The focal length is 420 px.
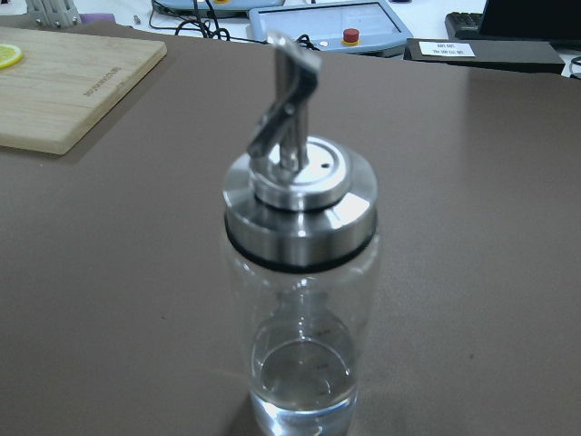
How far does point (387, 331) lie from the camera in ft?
0.914

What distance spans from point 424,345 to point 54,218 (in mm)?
310

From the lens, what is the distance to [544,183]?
0.381m

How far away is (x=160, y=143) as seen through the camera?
430 millimetres

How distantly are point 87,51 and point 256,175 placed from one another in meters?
0.537

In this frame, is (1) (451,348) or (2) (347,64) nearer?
(1) (451,348)

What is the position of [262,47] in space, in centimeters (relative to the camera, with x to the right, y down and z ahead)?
(-4.0, -23.5, 58.4)

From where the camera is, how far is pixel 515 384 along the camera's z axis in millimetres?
253

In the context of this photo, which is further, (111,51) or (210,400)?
(111,51)

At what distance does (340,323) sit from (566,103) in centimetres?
47.2

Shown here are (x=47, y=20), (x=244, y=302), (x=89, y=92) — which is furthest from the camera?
(x=47, y=20)

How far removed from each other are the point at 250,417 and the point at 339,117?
322 mm

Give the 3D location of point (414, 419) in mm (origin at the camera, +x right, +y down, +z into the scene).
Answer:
(70, 116, 239)

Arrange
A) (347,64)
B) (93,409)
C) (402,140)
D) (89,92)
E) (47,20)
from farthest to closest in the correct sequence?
(47,20) → (347,64) → (89,92) → (402,140) → (93,409)

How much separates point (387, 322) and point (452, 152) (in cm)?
21.1

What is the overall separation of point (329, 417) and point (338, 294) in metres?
0.096

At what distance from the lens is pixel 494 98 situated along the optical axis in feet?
1.590

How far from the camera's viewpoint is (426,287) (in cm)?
30.3

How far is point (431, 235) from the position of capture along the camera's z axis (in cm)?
33.8

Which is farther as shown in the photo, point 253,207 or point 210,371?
point 210,371

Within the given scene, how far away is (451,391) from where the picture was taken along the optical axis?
0.822 ft

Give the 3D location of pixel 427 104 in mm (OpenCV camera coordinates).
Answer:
(154, -128, 477)

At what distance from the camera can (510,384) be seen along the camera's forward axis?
0.253 m
